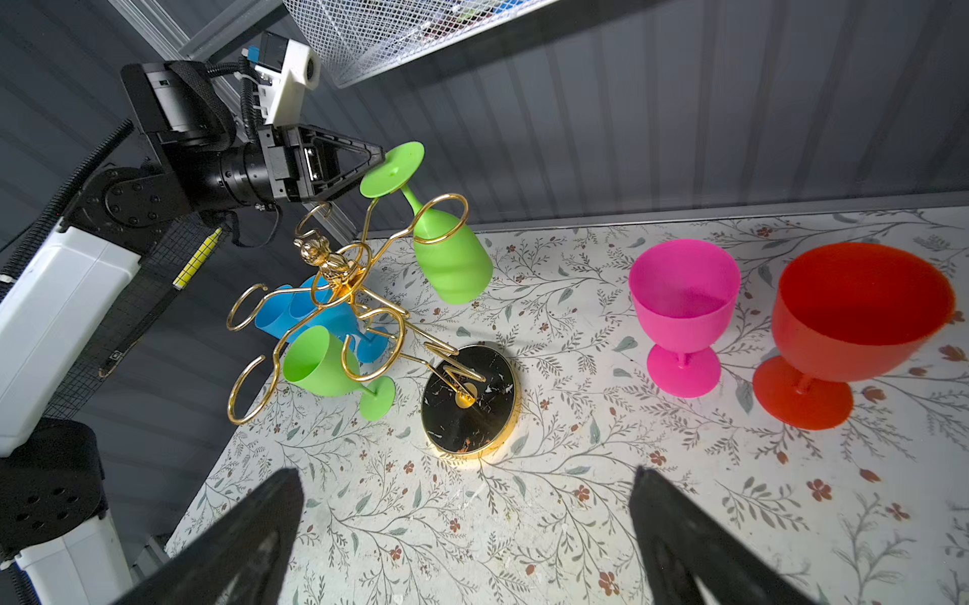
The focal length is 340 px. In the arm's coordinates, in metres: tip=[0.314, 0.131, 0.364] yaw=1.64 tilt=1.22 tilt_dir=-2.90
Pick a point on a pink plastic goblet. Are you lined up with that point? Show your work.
Pink plastic goblet: at (684, 276)
Spot straight below the gripper: (610, 574)
Gap right in the image ≈ 0.144 m
Gap up in the image ≈ 0.211 m
Image right, in the arm's axes = (cos(yaw), sin(yaw)) = (cos(1.64), sin(1.64)) = (-0.069, 0.998)
Image up, in the arm's axes = (-sin(yaw), cos(yaw)) = (-0.998, -0.069)
Move = gap right × image right + gap up × image up = 0.144 × (-0.069, 0.998) + 0.211 × (-0.998, -0.069) = (-0.221, 0.129) m
Target = tip + move = (0.314, 0.131) + (-0.221, 0.129) = (0.093, 0.260) m
Length of the move = √((-0.221)² + 0.129²) = 0.256 m
Lined up (within 0.02 m)? 0.256 ≥ 0.02, so no
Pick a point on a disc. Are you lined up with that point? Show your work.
Disc: at (469, 431)
Spot straight below the gripper: (610, 574)
Gap right in the image ≈ -0.143 m
Gap up in the image ≈ 0.149 m
Image right, in the arm's axes = (cos(yaw), sin(yaw)) = (cos(1.64), sin(1.64)) = (-0.069, 0.998)
Image up, in the arm's axes = (-sin(yaw), cos(yaw)) = (-0.998, -0.069)
Move = gap right × image right + gap up × image up = -0.143 × (-0.069, 0.998) + 0.149 × (-0.998, -0.069) = (-0.139, -0.153) m
Target = tip + move = (0.314, 0.131) + (-0.139, -0.153) = (0.175, -0.022) m
Length of the move = √((-0.139)² + (-0.153)²) = 0.207 m
Lined up (within 0.02 m)? 0.207 ≥ 0.02, so no
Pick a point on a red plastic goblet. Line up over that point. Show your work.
Red plastic goblet: at (863, 303)
Spot straight below the gripper: (610, 574)
Gap right in the image ≈ 0.247 m
Gap up in the image ≈ 0.145 m
Image right, in the arm's axes = (cos(yaw), sin(yaw)) = (cos(1.64), sin(1.64)) = (-0.069, 0.998)
Image up, in the arm's axes = (-sin(yaw), cos(yaw)) = (-0.998, -0.069)
Move = gap right × image right + gap up × image up = 0.247 × (-0.069, 0.998) + 0.145 × (-0.998, -0.069) = (-0.162, 0.237) m
Target = tip + move = (0.314, 0.131) + (-0.162, 0.237) = (0.152, 0.368) m
Length of the move = √((-0.162)² + 0.237²) = 0.287 m
Lined up before the move (within 0.02 m)? 0.287 ≥ 0.02, so no
